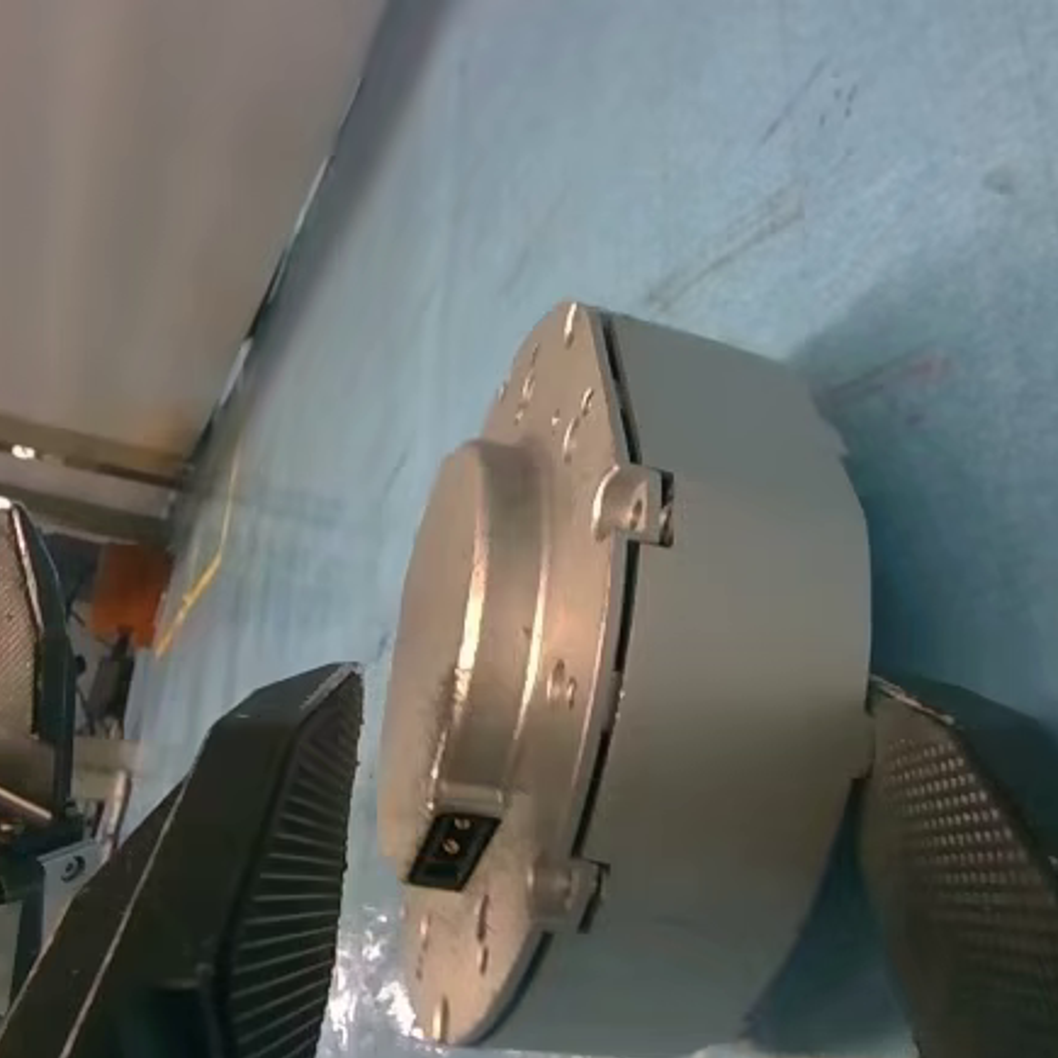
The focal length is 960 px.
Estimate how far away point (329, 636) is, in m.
0.387
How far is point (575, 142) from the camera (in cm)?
25.6
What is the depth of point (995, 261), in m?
0.121
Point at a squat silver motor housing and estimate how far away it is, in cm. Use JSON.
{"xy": [626, 743], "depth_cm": 9.1}
